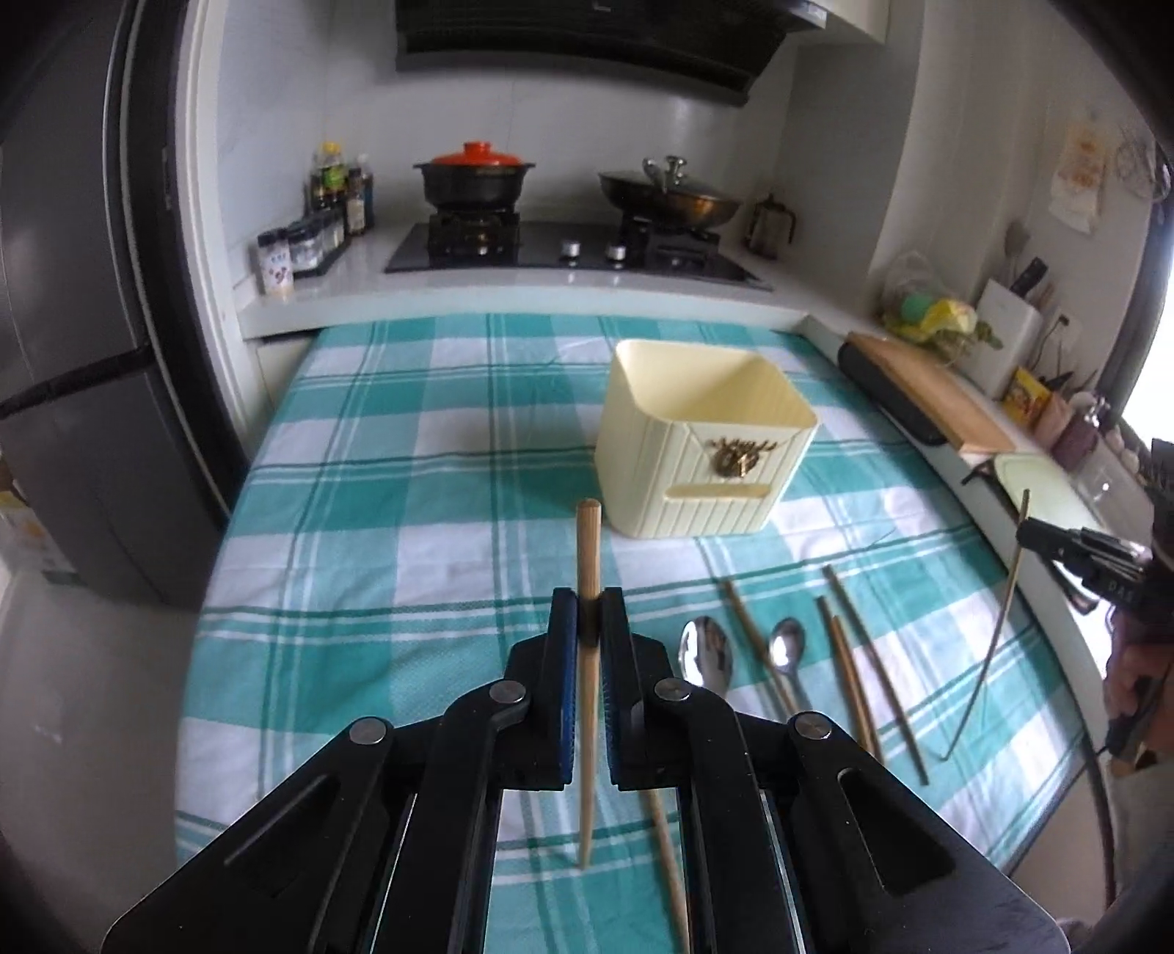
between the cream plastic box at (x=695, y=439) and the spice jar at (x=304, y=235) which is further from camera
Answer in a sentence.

Of the cream plastic box at (x=695, y=439) and the spice jar at (x=304, y=235), the one with the larger depth is the spice jar.

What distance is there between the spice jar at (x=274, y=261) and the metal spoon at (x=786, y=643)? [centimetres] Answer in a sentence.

The direct distance between the spice jar at (x=274, y=261) and the metal spoon at (x=786, y=643) works out to 85.4 centimeters.

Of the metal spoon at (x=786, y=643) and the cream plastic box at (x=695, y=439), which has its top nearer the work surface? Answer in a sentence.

The one that's less tall is the metal spoon.

